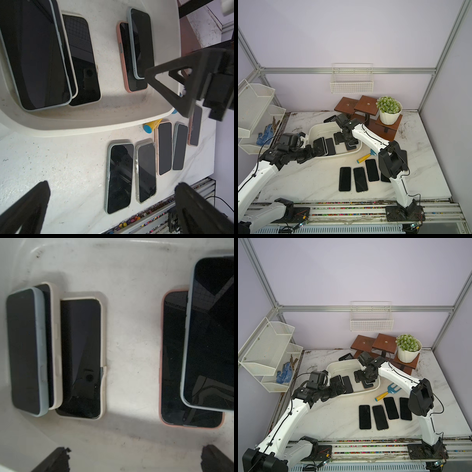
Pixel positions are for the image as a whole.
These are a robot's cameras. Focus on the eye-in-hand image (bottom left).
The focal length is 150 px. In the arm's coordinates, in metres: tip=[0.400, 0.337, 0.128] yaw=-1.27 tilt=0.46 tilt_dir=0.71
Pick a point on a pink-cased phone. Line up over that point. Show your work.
Pink-cased phone: at (172, 356)
Spot straight below the gripper: (150, 406)
Gap right in the picture ≈ 0.027 m
Gap up in the picture ≈ 0.059 m
Picture right, in the arm's axes = (cos(yaw), sin(yaw)) = (cos(-1.27), sin(-1.27)) = (0.296, -0.955)
Picture up, in the arm's axes = (-sin(yaw), cos(yaw)) = (0.955, 0.296)
Move = gap right * picture right + gap up * picture up = 0.027 * (0.296, -0.955) + 0.059 * (0.955, 0.296) = (0.064, -0.008) m
Target = tip + move = (0.400, 0.337) + (0.064, -0.008) = (0.464, 0.329) m
Length of the move = sqrt(0.064^2 + (-0.008)^2) = 0.064 m
Lined up to begin with (within 0.02 m)? 0.064 >= 0.02, so no
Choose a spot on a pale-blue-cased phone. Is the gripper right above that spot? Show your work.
Pale-blue-cased phone: at (226, 332)
Spot straight below the gripper: (150, 406)
Gap right in the picture ≈ 0.080 m
Gap up in the picture ≈ 0.083 m
Picture right, in the arm's axes = (cos(yaw), sin(yaw)) = (cos(-1.27), sin(-1.27)) = (0.296, -0.955)
Picture up, in the arm's axes = (-sin(yaw), cos(yaw)) = (0.955, 0.296)
Move = gap right * picture right + gap up * picture up = 0.080 * (0.296, -0.955) + 0.083 * (0.955, 0.296) = (0.103, -0.052) m
Target = tip + move = (0.400, 0.337) + (0.103, -0.052) = (0.503, 0.285) m
Length of the move = sqrt(0.103^2 + (-0.052)^2) = 0.115 m
Lined up (within 0.02 m)? 0.115 >= 0.02, so no
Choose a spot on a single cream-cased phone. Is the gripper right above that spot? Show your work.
Single cream-cased phone: at (80, 356)
Spot straight below the gripper: (150, 406)
Gap right in the picture ≈ -0.089 m
Gap up in the picture ≈ 0.059 m
Picture right, in the arm's axes = (cos(yaw), sin(yaw)) = (cos(-1.27), sin(-1.27)) = (0.296, -0.955)
Picture up, in the arm's axes = (-sin(yaw), cos(yaw)) = (0.955, 0.296)
Move = gap right * picture right + gap up * picture up = -0.089 * (0.296, -0.955) + 0.059 * (0.955, 0.296) = (0.030, 0.102) m
Target = tip + move = (0.400, 0.337) + (0.030, 0.102) = (0.430, 0.439) m
Length of the move = sqrt(0.030^2 + 0.102^2) = 0.106 m
Lined up (within 0.02 m)? 0.106 >= 0.02, so no
